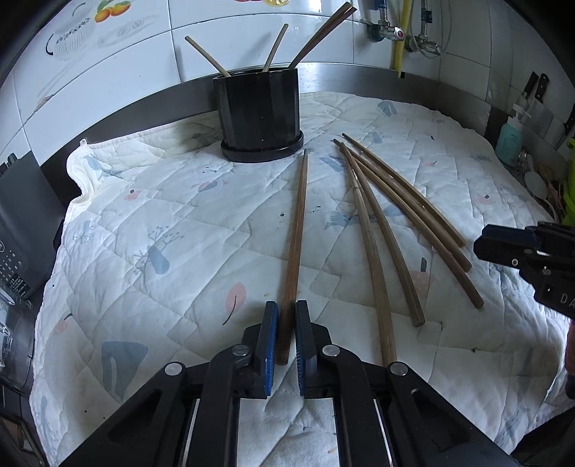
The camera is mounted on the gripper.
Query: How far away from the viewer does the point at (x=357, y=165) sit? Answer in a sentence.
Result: It's 8.9 inches away.
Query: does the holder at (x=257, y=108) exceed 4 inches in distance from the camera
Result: yes
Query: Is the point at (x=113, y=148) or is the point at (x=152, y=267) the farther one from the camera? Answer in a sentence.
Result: The point at (x=113, y=148) is further away.
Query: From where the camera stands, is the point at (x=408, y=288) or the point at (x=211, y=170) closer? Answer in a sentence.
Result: The nearer one is the point at (x=408, y=288).
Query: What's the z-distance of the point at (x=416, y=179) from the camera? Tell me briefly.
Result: Close to 8.5 inches.
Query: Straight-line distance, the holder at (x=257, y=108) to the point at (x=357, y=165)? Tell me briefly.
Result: Roughly 5.1 inches.
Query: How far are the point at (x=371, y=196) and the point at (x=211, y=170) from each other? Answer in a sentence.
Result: My estimate is 7.3 inches.
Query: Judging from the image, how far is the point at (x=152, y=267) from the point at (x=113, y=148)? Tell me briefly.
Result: Roughly 10.2 inches.
